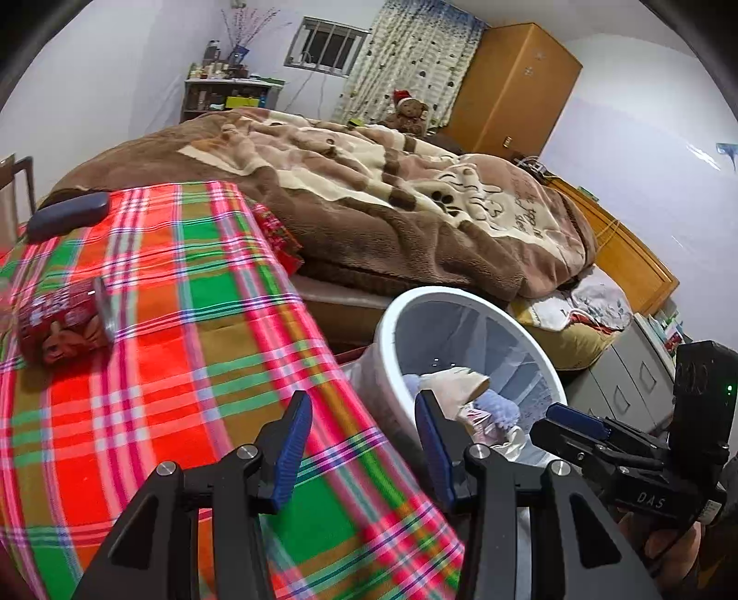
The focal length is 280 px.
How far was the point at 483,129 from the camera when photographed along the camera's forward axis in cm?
150.0

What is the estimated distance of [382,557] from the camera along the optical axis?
12.4cm

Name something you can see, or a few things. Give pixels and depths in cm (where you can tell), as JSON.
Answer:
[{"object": "bag", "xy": [454, 380]}, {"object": "dark case", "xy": [69, 215]}, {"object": "plaid-covered table", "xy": [194, 295], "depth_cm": 21.0}, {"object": "red can", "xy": [65, 318]}, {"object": "brown blanket", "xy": [392, 203]}]

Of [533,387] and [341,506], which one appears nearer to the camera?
[341,506]

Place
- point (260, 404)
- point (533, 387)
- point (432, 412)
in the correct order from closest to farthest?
point (432, 412), point (260, 404), point (533, 387)

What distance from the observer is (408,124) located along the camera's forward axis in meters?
1.968

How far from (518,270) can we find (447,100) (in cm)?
223.7

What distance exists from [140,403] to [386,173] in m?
0.899

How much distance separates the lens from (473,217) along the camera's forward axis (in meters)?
0.789

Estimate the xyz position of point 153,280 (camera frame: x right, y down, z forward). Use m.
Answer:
(-0.192, -0.038, 0.202)

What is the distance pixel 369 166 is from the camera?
807 mm

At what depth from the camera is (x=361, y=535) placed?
13.1 cm

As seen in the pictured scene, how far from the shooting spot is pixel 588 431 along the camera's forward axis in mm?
161

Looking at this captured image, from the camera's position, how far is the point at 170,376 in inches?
6.18

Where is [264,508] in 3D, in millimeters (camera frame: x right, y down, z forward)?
(-28, 52, 64)

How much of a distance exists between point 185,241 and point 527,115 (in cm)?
225.1

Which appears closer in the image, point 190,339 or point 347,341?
point 190,339

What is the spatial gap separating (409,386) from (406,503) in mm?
104
